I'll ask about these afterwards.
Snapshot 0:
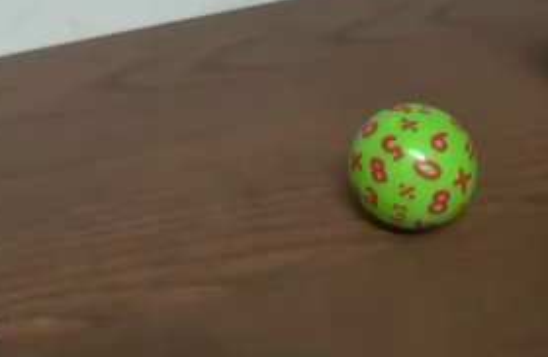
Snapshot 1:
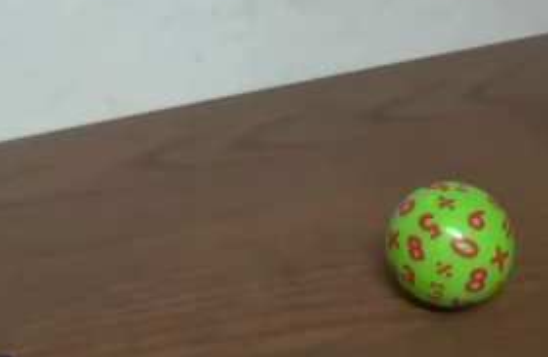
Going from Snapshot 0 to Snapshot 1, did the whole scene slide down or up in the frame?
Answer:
Down
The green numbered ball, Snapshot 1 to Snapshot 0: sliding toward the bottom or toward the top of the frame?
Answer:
Toward the top
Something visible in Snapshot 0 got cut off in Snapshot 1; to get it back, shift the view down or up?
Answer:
Down
